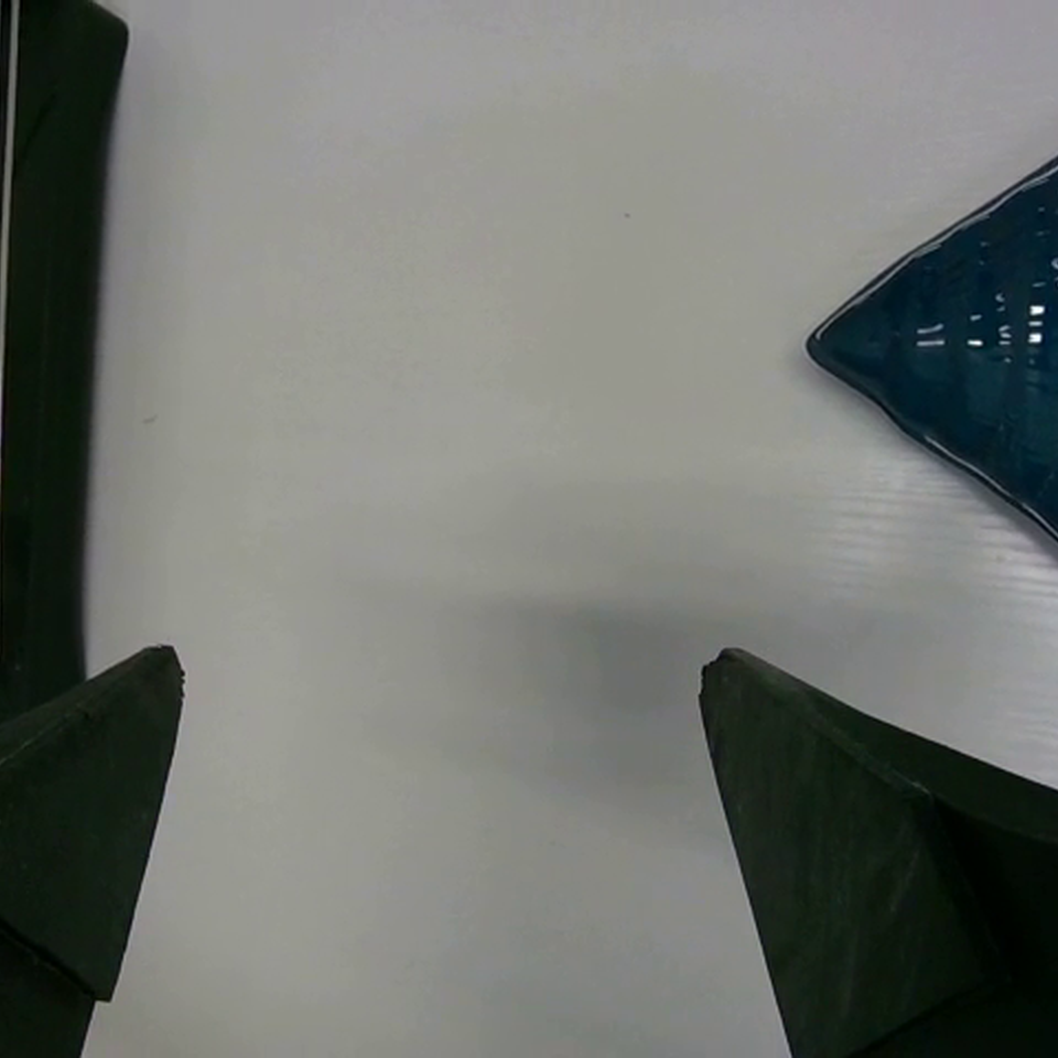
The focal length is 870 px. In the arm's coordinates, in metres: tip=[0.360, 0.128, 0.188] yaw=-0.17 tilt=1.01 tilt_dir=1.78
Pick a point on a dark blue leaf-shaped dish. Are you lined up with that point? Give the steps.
Dark blue leaf-shaped dish: at (997, 340)
Spot straight below the gripper: (718, 617)
Offset right in the picture ≈ 0.092 m
Offset up in the picture ≈ 0.086 m
Picture right, in the arm's axes = (cos(yaw), sin(yaw)) = (cos(-0.17), sin(-0.17)) = (0.986, -0.169)
Picture up, in the arm's axes = (-sin(yaw), cos(yaw)) = (0.169, 0.986)
Move = offset right × picture right + offset up × picture up = 0.092 × (0.986, -0.169) + 0.086 × (0.169, 0.986) = (0.105, 0.069) m
New position = tip + move = (0.360, 0.128) + (0.105, 0.069) = (0.465, 0.197) m
Distance to move = √(0.105² + 0.069²) = 0.126 m
Lined up (within 0.02 m)? 0.126 ≥ 0.02, so no
